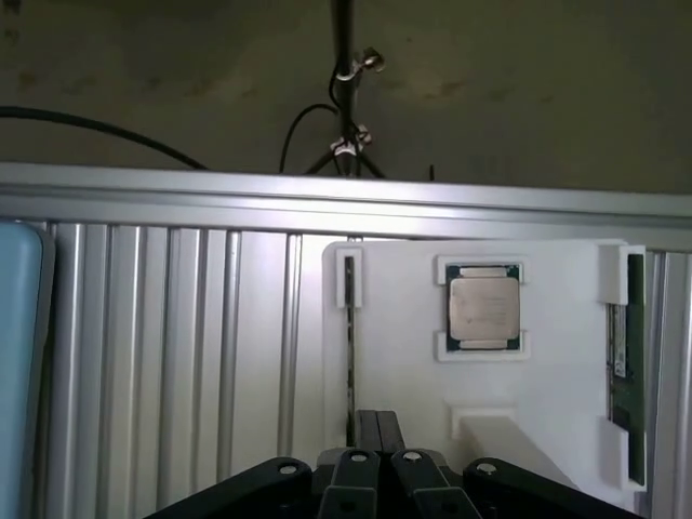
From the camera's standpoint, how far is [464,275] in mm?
259

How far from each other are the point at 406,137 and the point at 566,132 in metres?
0.439

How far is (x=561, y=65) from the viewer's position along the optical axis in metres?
1.162

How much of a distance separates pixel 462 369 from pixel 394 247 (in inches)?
3.49

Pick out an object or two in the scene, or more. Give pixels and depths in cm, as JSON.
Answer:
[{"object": "ram", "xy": [625, 358], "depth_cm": 25.2}, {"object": "white holder", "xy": [401, 314], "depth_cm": 27.0}, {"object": "processor chip", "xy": [484, 309], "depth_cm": 25.6}]

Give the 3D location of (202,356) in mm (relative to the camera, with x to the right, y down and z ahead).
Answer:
(-95, 61, 282)

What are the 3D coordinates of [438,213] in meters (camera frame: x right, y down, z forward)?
(0.062, -0.034, 0.281)

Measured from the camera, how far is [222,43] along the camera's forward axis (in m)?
1.156

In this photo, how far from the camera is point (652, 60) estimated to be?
3.818 feet

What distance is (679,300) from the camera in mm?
279

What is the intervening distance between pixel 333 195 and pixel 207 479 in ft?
0.678

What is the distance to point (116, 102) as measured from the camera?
114.8cm

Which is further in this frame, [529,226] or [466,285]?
[529,226]

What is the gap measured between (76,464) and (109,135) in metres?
1.090

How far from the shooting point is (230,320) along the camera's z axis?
11.11 inches

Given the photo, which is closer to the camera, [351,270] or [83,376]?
[351,270]

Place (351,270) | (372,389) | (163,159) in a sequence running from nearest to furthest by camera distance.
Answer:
(351,270), (372,389), (163,159)

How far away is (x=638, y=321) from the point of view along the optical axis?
0.802ft
